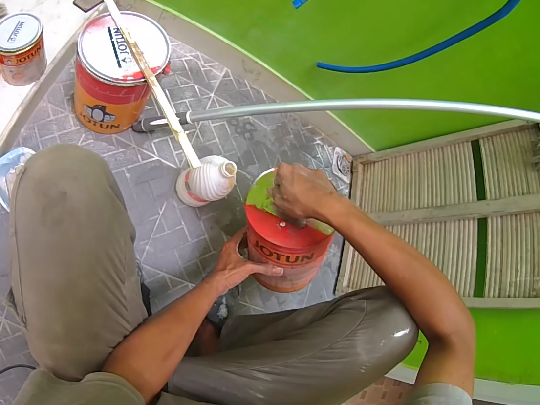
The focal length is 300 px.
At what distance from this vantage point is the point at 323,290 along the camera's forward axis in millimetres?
937

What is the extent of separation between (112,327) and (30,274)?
0.116m

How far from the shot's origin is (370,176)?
104.6 cm

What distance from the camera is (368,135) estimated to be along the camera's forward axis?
1.006 m

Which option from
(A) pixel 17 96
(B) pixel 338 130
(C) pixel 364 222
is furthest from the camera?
(B) pixel 338 130

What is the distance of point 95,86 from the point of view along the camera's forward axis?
425 mm

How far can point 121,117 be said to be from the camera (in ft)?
1.850

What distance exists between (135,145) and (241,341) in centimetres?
49.8

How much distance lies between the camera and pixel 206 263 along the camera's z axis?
715 mm

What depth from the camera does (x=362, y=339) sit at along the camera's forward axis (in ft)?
1.135

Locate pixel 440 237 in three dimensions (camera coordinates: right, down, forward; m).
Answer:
(0.505, 0.094, 0.768)

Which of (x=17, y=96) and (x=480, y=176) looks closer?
(x=17, y=96)

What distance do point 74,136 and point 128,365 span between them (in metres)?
0.535

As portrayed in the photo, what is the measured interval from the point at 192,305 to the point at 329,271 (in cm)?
61.4

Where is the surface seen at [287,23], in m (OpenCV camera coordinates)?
(0.067, -0.443, 0.656)

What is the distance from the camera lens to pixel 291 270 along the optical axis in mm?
563

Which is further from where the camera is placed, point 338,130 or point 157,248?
point 338,130

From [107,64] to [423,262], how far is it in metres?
0.560

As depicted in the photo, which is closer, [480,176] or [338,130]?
[480,176]

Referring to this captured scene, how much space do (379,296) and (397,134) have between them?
74.5 centimetres

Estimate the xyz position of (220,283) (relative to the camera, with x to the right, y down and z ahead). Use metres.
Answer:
(-0.086, 0.147, 0.526)

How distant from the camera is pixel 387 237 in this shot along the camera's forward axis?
0.369 meters

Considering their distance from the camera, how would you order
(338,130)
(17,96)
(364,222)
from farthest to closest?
(338,130), (17,96), (364,222)
